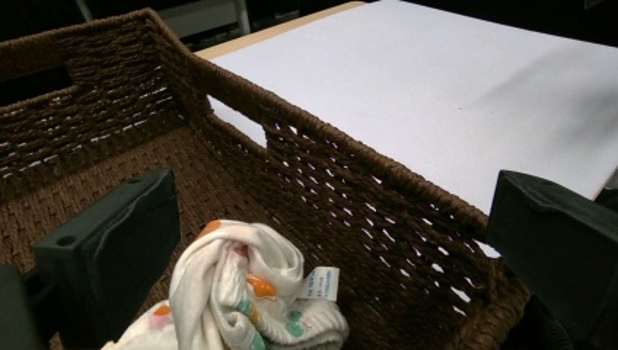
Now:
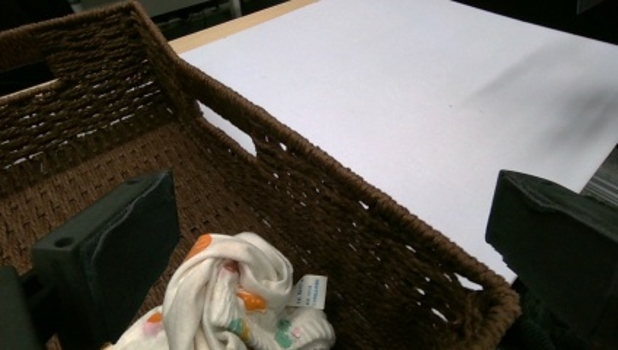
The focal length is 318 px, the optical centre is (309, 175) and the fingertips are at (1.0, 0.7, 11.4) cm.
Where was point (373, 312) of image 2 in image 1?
[388, 306]
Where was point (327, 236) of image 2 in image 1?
[339, 224]
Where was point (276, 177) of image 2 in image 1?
[286, 165]
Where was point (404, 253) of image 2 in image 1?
[420, 225]
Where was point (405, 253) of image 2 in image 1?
[422, 225]
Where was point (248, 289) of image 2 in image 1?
[258, 274]
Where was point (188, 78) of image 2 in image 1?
[200, 71]
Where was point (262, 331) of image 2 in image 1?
[272, 319]
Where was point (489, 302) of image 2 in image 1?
[510, 271]
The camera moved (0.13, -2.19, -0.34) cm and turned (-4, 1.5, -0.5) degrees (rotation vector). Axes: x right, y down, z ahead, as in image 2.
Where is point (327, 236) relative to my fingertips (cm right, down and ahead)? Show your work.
Same point in image 1: (339, 224)
Lens distortion: small
With the camera's turn undone = (339, 224) rotated by (4, -1.5, 0.5) degrees = (330, 202)
Parallax in y = 202 - 236 = -34 px
Pixels from centre = 202 - 175 = 27 px
Depth = (focal length * move down - pixels from centre * move ahead) / parallax = (318 * (-2.19) - 27 * (-0.34)) / (-34) = (-696.42 - (-9.18)) / (-34) = -687.24 / (-34) = 20.2 cm
Right of the camera = (x - centre x) * depth / focal length = (327 - 309) * 20.2 / 318 = 1.1 cm
Down from the camera = (y - centre y) * depth / focal length = (236 - 175) * 20.2 / 318 = 3.9 cm
Offset = (right, down, depth) - fingertips = (1.1, 3.9, 20.2) - (1.0, 0.7, 11.4) = (0.1, 3.2, 8.8) cm
Between the fingers? no
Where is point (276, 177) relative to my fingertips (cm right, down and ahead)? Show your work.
Same point in image 1: (286, 165)
Lens distortion: small
With the camera's turn undone = (286, 165) rotated by (4, -1.5, 0.5) degrees = (278, 142)
Parallax in y = 142 - 177 = -35 px
Pixels from centre = 142 - 175 = -33 px
Depth = (focal length * move down - pixels from centre * move ahead) / parallax = (318 * (-2.19) - (-33) * (-0.34)) / (-35) = (-696.42 - 11.22) / (-35) = -707.64 / (-35) = 20.2 cm
Right of the camera = (x - centre x) * depth / focal length = (276 - 309) * 20.2 / 318 = -2.1 cm
Down from the camera = (y - centre y) * depth / focal length = (177 - 175) * 20.2 / 318 = 0.1 cm
Offset = (right, down, depth) - fingertips = (-2.1, 0.1, 20.2) - (1.0, 0.7, 11.4) = (-3.1, -0.6, 8.8) cm
Between the fingers? no
